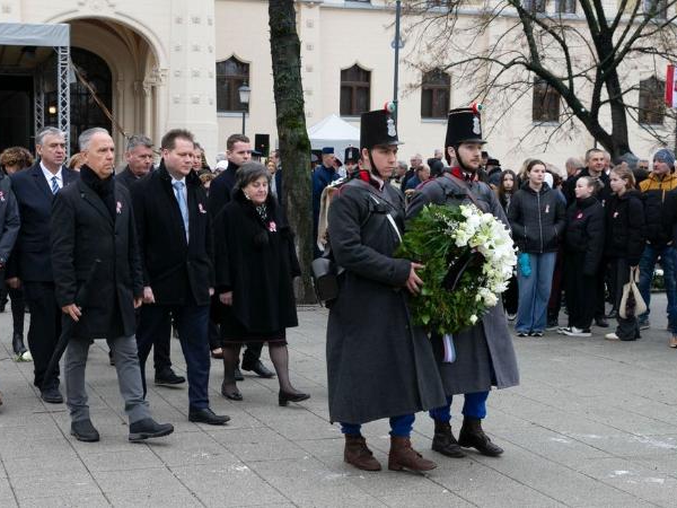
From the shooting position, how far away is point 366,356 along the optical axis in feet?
20.3

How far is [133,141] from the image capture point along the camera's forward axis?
9429mm

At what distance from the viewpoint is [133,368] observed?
7.14 meters

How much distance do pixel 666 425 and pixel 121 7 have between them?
97.0 ft

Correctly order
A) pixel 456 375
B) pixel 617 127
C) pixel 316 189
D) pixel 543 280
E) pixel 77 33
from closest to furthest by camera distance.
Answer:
pixel 456 375, pixel 543 280, pixel 316 189, pixel 617 127, pixel 77 33

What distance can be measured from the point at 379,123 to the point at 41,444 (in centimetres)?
295

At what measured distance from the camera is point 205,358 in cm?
775

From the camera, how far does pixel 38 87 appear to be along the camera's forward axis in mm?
26364

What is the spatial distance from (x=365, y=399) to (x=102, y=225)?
2105 millimetres

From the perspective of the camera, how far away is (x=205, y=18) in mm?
35501

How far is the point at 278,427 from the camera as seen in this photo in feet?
25.2

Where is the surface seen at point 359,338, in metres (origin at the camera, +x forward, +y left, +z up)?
(6.22, -0.12, -0.47)

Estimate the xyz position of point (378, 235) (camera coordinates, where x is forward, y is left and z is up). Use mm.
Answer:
(6375, -227, 106)

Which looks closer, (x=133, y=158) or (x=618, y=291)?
(x=133, y=158)

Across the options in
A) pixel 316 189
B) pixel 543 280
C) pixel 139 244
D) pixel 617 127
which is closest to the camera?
pixel 139 244

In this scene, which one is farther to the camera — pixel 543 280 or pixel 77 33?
pixel 77 33

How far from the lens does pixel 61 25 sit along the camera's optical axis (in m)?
21.5

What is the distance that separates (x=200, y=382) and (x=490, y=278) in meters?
2.37

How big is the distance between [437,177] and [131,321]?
213cm

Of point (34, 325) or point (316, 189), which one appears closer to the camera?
point (34, 325)

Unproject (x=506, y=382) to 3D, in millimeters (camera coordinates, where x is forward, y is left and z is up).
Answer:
(6608, -983, -752)

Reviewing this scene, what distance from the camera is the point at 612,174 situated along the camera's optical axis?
12956mm

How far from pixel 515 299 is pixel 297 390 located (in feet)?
6.22
